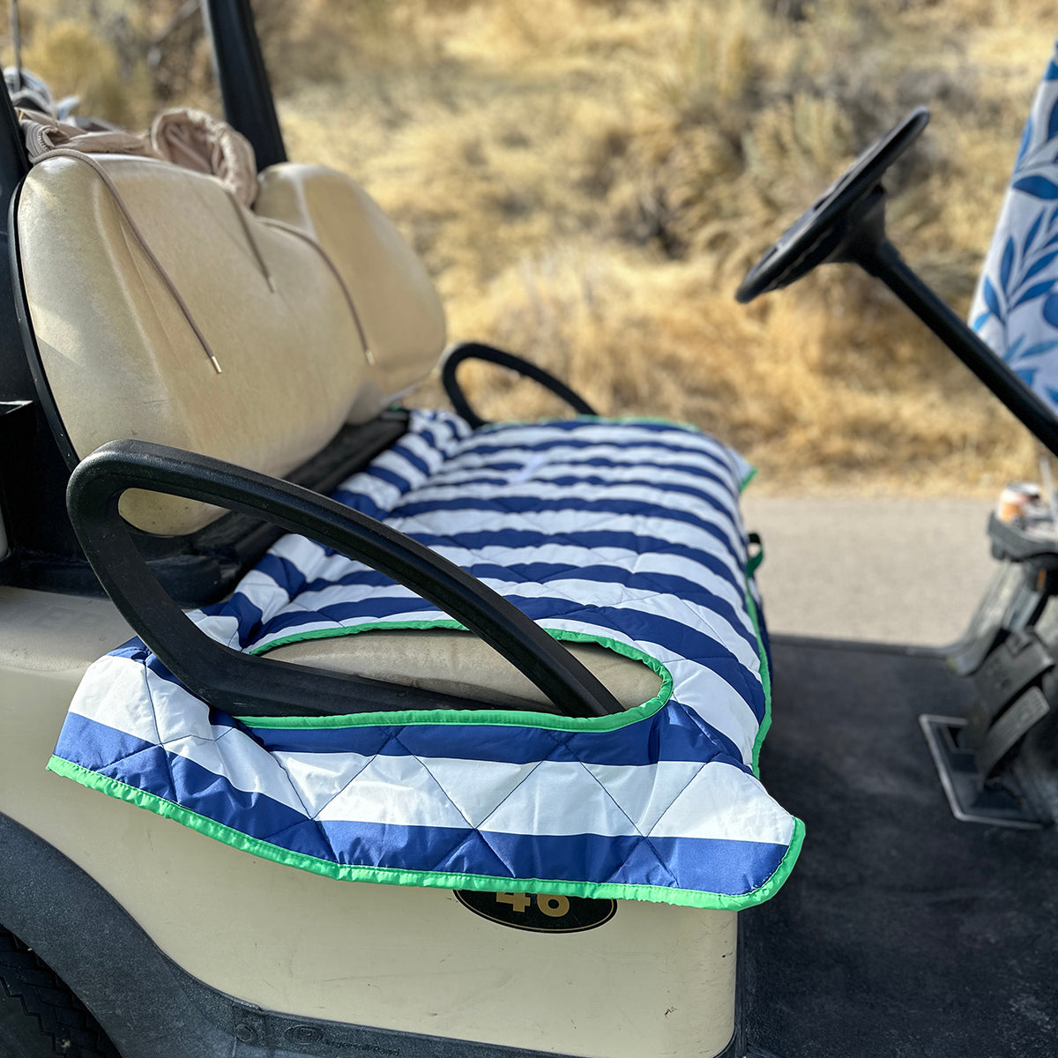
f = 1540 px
line length the seat back cushion seen at column 228, row 305 to the golf cart seat seen at column 289, row 637: 0.4 metres
